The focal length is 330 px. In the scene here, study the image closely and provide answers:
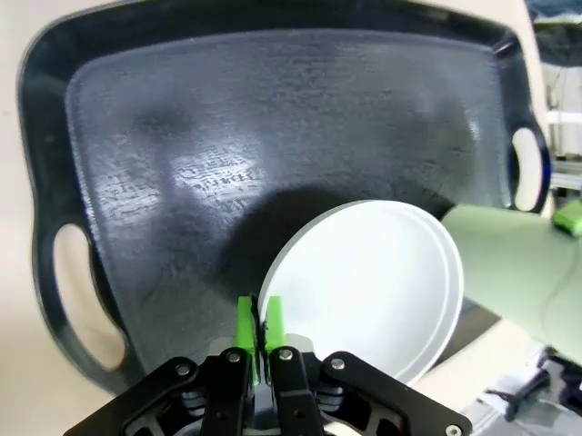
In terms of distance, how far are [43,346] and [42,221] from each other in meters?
0.091

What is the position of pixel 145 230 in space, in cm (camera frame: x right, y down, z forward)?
(-7.5, 0.3, 16.7)

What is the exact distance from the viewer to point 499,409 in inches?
56.41

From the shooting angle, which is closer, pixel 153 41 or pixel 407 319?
pixel 153 41

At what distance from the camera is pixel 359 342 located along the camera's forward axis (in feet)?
0.622

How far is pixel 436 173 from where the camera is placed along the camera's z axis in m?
0.233

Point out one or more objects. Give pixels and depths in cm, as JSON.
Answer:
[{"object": "bowl", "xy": [364, 282], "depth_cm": 18.8}, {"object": "tray", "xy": [228, 136], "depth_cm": 17.5}]

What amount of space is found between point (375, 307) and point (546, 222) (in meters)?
0.121

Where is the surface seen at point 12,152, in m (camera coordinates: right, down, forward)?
(-0.147, -0.039, 0.132)

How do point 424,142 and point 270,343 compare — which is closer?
point 270,343

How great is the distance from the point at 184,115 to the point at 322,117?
8.2 centimetres

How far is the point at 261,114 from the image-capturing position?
0.179 m

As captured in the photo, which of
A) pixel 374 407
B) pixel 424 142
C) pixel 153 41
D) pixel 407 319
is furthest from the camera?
pixel 424 142

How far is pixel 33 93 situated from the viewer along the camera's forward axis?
0.376 ft

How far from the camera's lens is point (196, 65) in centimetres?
16.0

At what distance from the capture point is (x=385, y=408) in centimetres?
8.3

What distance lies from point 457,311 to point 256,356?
12.9 cm

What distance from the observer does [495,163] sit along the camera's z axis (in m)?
0.261
